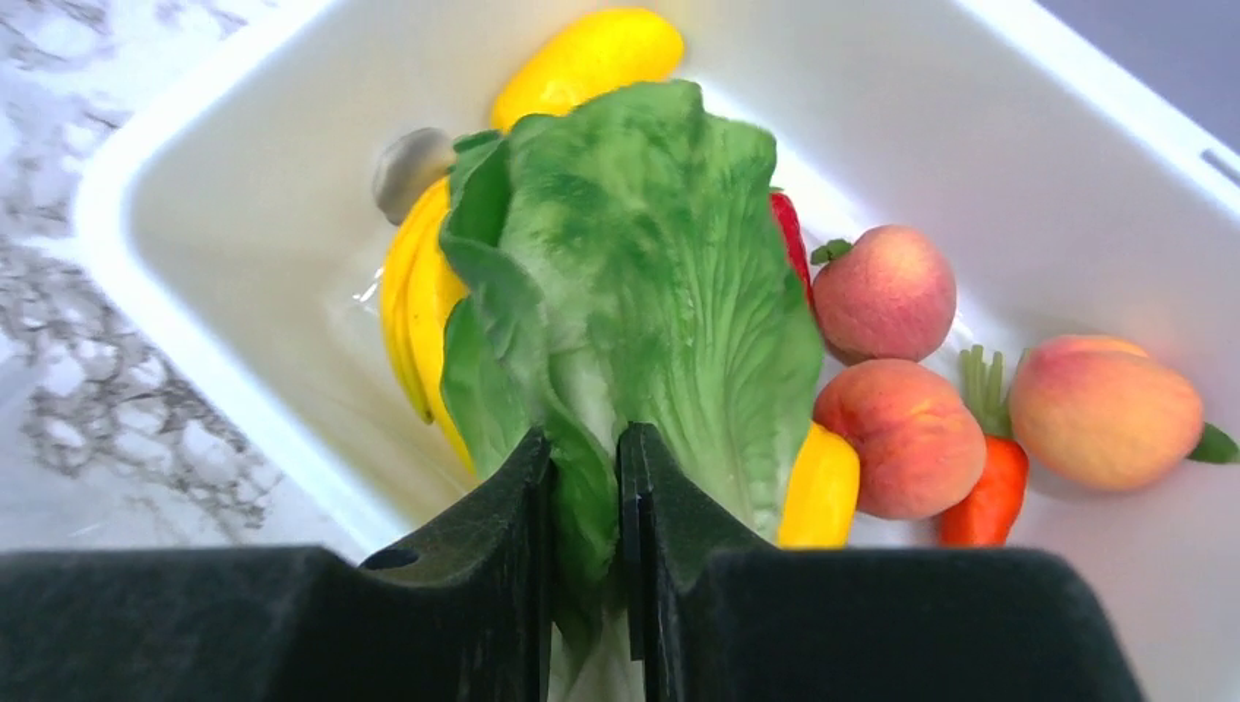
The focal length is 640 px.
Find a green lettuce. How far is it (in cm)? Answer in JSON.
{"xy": [630, 321], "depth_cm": 12.9}
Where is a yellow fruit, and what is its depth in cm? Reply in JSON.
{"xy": [617, 50], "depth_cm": 34.2}
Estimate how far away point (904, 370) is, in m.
0.304
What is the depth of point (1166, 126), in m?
0.248
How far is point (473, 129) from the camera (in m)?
0.347
